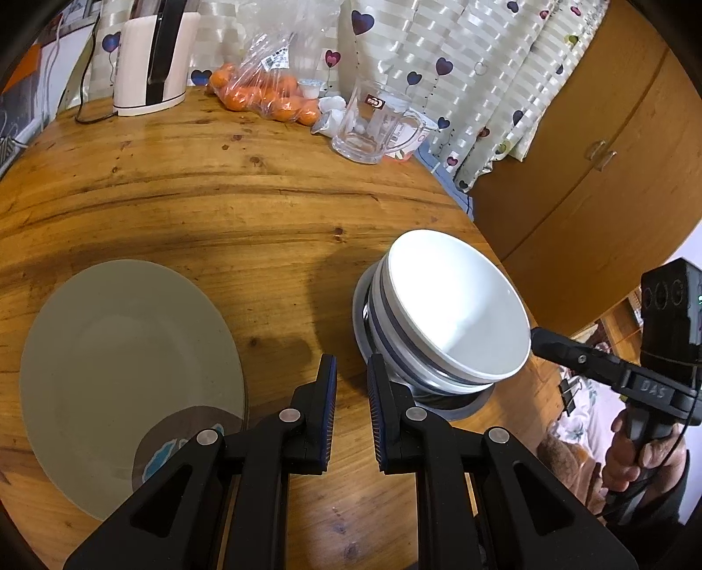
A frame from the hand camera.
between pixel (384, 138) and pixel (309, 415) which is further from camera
Pixel (384, 138)
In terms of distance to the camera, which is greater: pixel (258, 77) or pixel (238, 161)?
Pixel (258, 77)
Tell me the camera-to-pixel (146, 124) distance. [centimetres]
About 24.8 centimetres
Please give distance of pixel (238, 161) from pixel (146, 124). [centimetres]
About 19.5 centimetres
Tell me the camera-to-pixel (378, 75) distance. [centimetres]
About 45.6 centimetres
